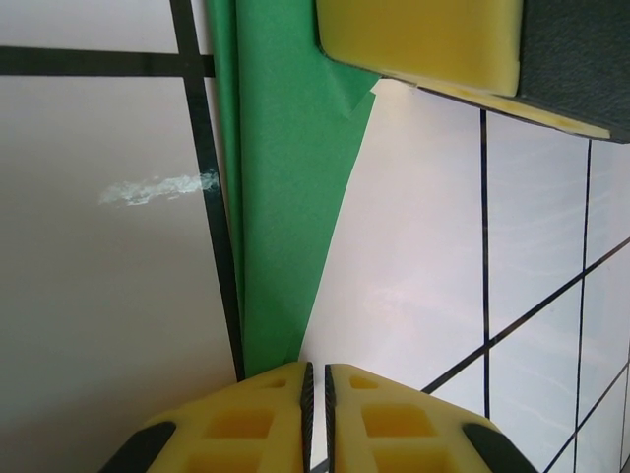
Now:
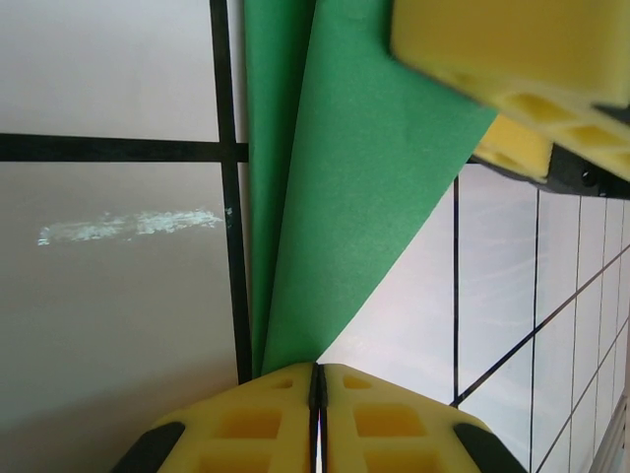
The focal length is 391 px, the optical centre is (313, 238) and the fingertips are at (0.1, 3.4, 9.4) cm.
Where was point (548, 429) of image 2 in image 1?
[599, 377]
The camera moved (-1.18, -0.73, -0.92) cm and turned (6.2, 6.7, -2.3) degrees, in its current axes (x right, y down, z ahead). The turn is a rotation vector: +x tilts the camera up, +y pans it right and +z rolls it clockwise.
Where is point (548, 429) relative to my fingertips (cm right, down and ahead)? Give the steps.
Match in image 1: (599, 377)
Lens distortion: small
With the camera's turn undone = (599, 377) rotated by (-6.2, -6.7, 2.3) degrees = (539, 425)
Shift in x = 539 - 548 = -9 px, too small to triangulate
Estimated depth ≈ 26.8 cm
Right of the camera ≈ 16.4 cm
Down from the camera ≈ 13.2 cm
Offset = (right, down, depth) - fingertips = (16.4, 13.2, 26.8) - (0.1, 3.4, 9.4) = (16.3, 9.8, 17.4) cm
Is that point where the fingertips would close? no
